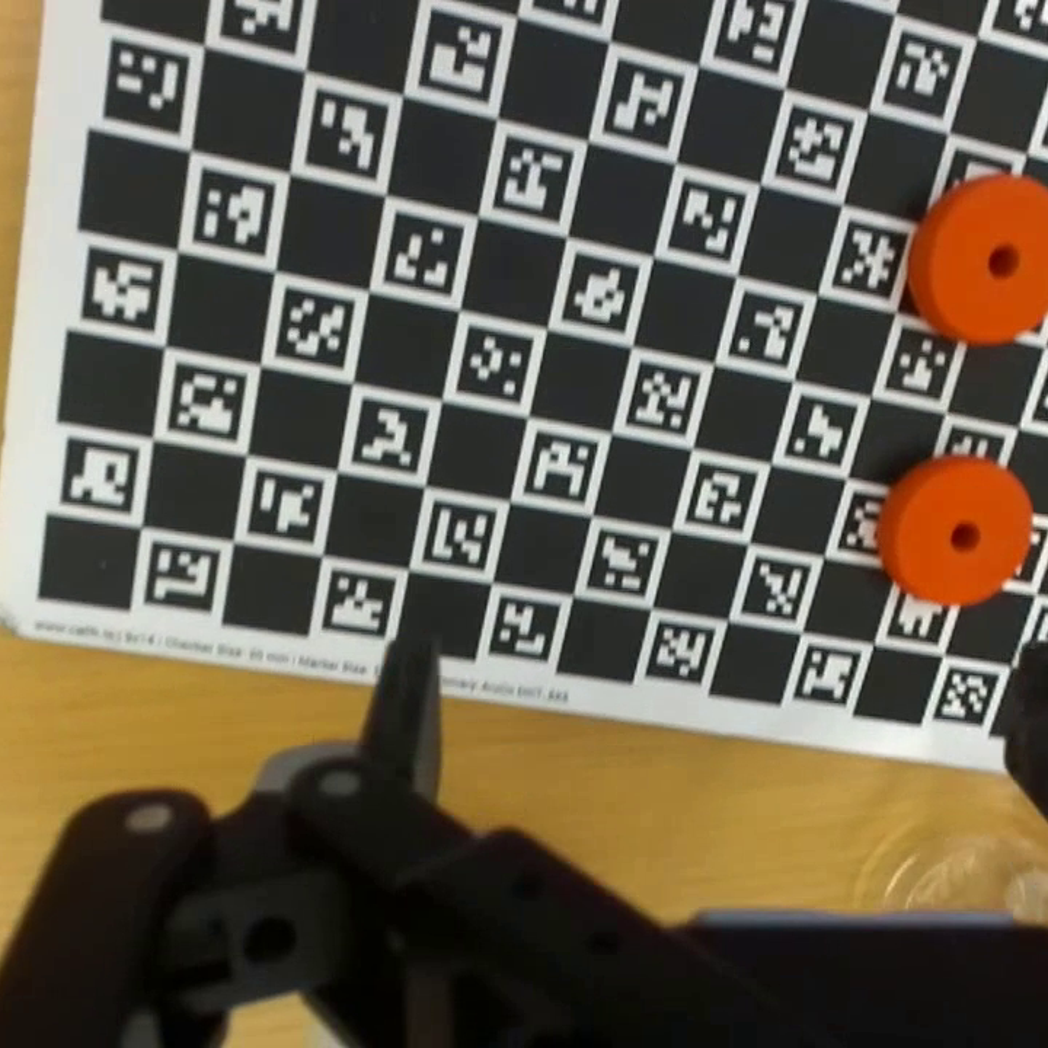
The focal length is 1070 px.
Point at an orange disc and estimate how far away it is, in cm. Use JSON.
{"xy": [993, 242], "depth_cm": 23.7}
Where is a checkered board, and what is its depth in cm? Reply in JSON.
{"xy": [488, 380], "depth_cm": 24.0}
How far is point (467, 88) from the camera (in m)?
0.223
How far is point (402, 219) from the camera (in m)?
0.228
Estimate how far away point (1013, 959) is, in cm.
9.1
